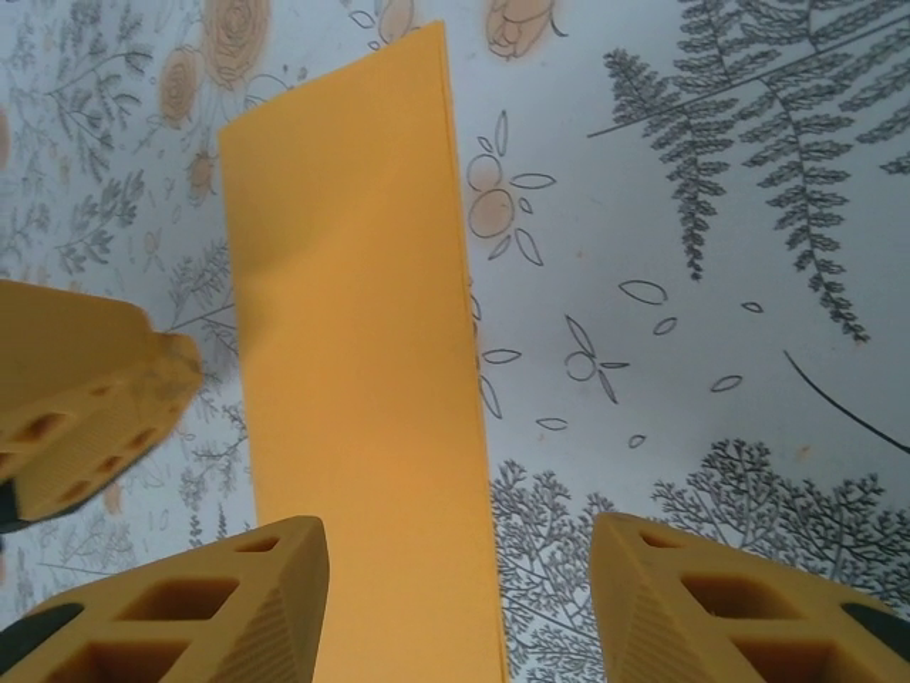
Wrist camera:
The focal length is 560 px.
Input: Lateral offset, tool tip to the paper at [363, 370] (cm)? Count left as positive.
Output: 2.8
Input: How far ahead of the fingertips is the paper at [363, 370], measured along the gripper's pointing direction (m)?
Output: 0.074
